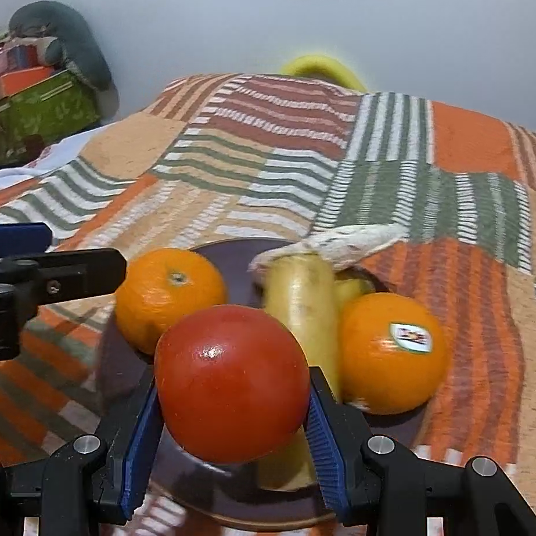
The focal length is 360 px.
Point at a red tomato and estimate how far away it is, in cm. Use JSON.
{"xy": [232, 372], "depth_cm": 8.8}
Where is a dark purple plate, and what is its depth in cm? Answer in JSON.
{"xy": [226, 493], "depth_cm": 14.8}
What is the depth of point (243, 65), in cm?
112.5
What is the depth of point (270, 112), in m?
0.432
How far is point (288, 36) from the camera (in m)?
0.987
